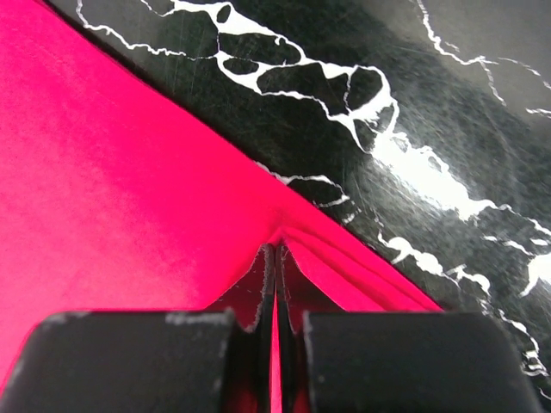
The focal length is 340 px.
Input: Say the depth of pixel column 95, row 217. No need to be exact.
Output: 18 cm
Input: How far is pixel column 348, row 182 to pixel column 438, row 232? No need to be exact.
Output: 5 cm
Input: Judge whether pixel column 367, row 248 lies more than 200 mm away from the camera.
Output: no
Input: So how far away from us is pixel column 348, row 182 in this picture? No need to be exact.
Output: 15 cm
